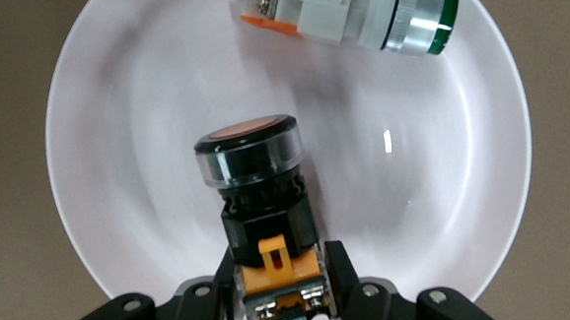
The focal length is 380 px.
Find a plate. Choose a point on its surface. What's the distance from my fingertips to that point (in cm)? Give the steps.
Where the fingertips would meet: pixel (288, 258), depth ≈ 16.4 cm
Plate: pixel (417, 143), depth ≈ 15.5 cm
Forward = object depth − fingertip depth = 15.5 − 16.4 = -0.9 cm
Right of the fingertips ≈ 5.3 cm
Down from the fingertips ≈ -5.0 cm
Straight-line distance = √(forward² + right² + down²) = √((-0.9)² + 5.3² + (-5.0)²) = 7.3 cm
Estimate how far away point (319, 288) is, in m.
0.121
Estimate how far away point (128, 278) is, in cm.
16.3
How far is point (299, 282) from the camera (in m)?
0.121
